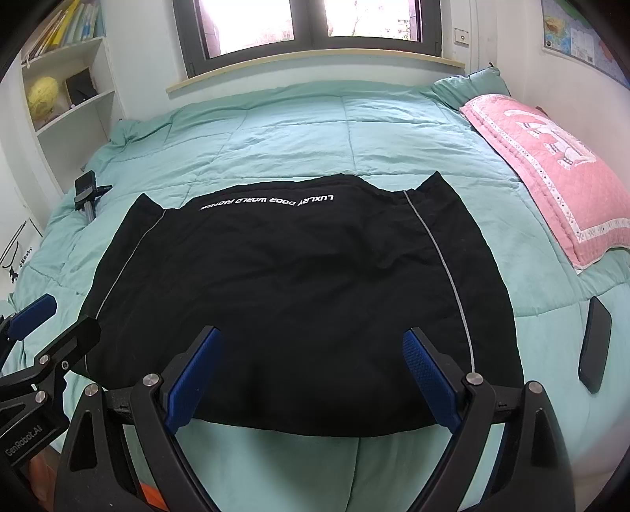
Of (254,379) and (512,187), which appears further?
(512,187)

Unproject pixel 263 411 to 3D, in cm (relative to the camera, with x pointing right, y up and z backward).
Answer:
(-3.6, -10.7, -14.7)

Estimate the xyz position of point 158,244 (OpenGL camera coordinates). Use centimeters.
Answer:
(-20.7, 2.2, -27.6)

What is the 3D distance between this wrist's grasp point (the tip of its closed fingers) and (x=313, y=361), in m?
0.051

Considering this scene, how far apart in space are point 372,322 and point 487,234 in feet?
0.932

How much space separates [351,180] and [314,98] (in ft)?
2.386

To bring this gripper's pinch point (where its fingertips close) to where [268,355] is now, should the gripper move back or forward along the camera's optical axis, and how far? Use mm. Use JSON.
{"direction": "forward", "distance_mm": 36}

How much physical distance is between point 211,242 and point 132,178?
0.666 meters

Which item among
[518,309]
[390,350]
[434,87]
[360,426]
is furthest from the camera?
[434,87]

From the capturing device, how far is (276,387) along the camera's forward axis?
153 millimetres

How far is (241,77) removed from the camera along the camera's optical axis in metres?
0.795

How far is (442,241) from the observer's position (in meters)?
0.234

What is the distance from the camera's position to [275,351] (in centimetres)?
16.8

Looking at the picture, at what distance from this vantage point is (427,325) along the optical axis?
0.580 ft

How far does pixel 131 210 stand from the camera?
1.045ft

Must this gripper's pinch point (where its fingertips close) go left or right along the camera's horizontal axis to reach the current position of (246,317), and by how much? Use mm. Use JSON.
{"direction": "left", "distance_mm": 54}

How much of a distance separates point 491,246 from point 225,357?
384 millimetres

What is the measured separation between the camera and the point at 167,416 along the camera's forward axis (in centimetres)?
5.5

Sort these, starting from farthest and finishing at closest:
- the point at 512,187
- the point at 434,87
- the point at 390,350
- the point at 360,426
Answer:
the point at 434,87 > the point at 512,187 > the point at 390,350 > the point at 360,426

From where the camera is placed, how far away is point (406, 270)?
0.223 metres

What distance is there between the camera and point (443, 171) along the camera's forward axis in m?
0.446

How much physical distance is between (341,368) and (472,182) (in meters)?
0.474

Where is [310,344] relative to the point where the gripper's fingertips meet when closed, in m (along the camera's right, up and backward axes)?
(-0.004, -0.025, -0.044)

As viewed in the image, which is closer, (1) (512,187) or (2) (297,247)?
(2) (297,247)

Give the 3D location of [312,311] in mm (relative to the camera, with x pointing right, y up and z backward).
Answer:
(-1, -40, -192)

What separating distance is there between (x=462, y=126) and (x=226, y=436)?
95.0cm

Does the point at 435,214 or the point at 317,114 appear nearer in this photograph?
the point at 435,214
